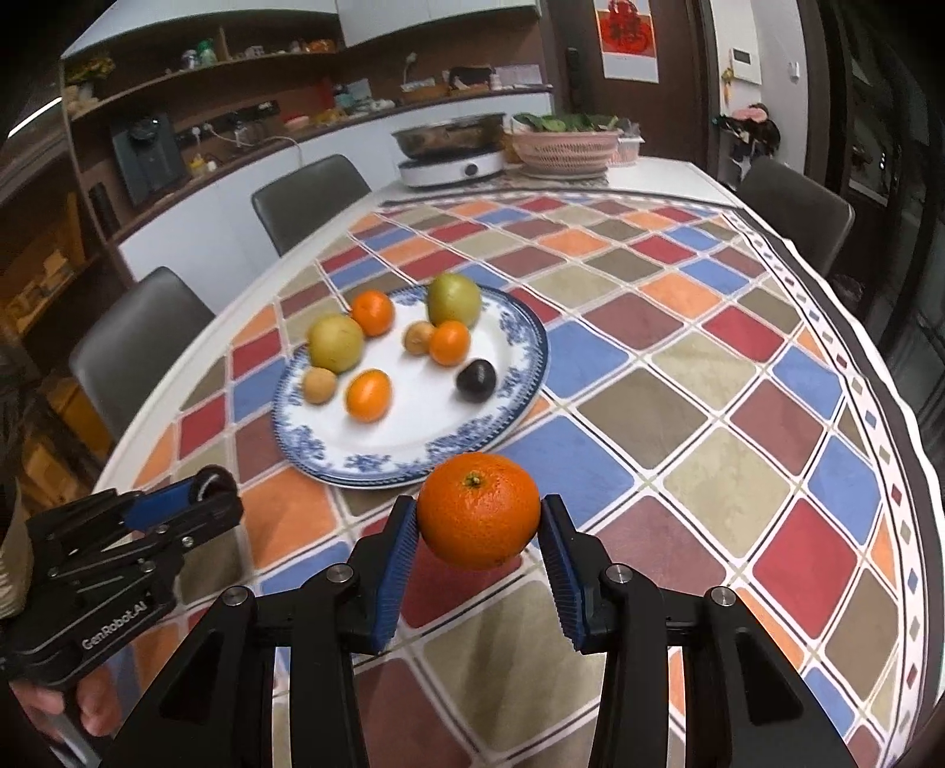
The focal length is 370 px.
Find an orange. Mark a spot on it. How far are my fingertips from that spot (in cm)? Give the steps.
Where the fingertips would meet: pixel (481, 507), depth: about 12.9 cm
Orange: pixel (479, 510), depth: about 10.4 cm
Ahead = object depth - fingertip depth = 10.4 - 12.9 = -2.5 cm
Right of the fingertips: about -0.1 cm
Down from the fingertips: about -0.6 cm
Total distance = sqrt(ahead^2 + right^2 + down^2) = sqrt((-2.5)^2 + (-0.1)^2 + (-0.6)^2) = 2.6 cm
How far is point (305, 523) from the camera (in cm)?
19.9
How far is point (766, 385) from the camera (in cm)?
21.2
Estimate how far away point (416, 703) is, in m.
0.12
